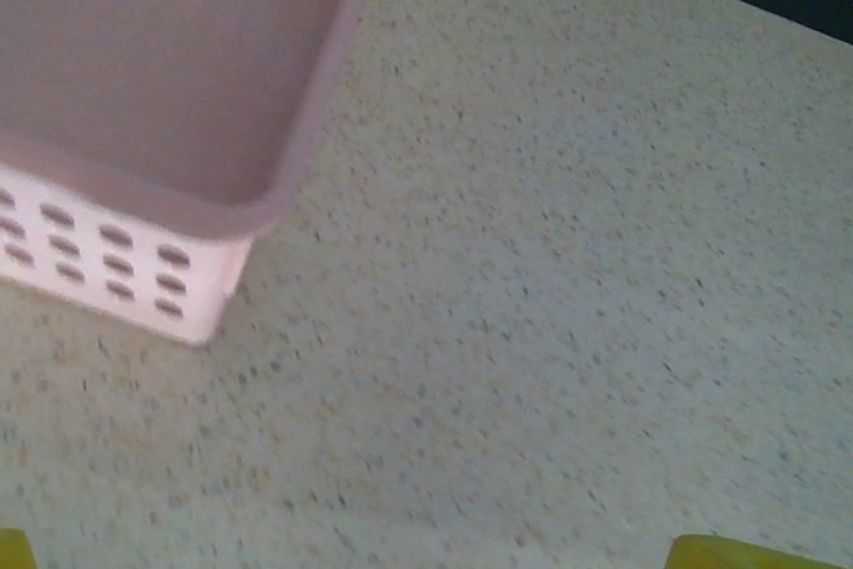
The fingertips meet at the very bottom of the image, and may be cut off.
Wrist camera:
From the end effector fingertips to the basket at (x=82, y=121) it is 208 mm.
